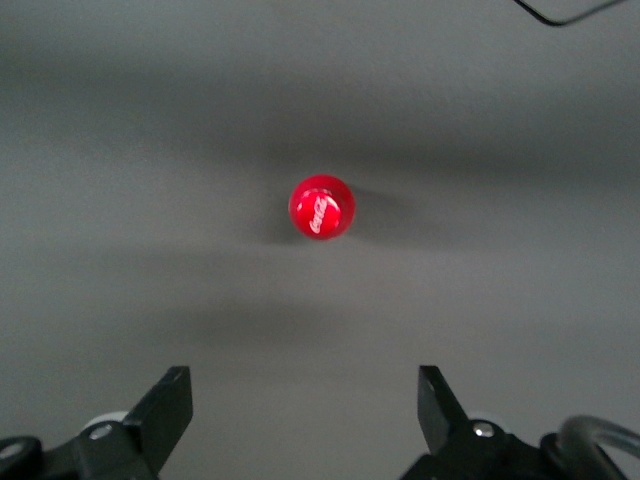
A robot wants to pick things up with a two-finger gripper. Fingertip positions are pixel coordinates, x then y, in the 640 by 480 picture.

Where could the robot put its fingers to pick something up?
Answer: [[276, 192], [365, 221]]

